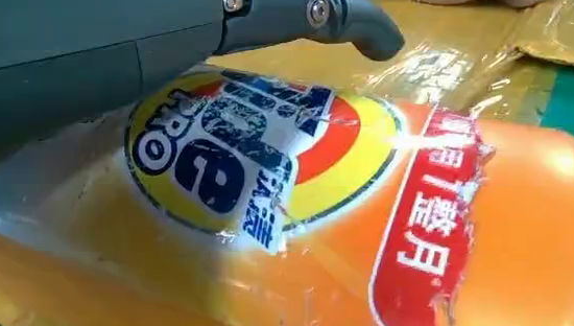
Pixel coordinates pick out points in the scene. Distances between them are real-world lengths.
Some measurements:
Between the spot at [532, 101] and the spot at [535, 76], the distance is 0.8 inches.
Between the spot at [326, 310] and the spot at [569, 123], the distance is 6.2 inches.
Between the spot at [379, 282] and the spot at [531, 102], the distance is 6.1 inches.
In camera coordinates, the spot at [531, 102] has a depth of 7.9 inches.
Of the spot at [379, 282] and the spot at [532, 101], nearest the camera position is the spot at [379, 282].
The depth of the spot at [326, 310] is 3.5 inches.
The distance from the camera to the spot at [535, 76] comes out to 8.4 inches.
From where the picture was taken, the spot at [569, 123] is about 7.5 inches away.
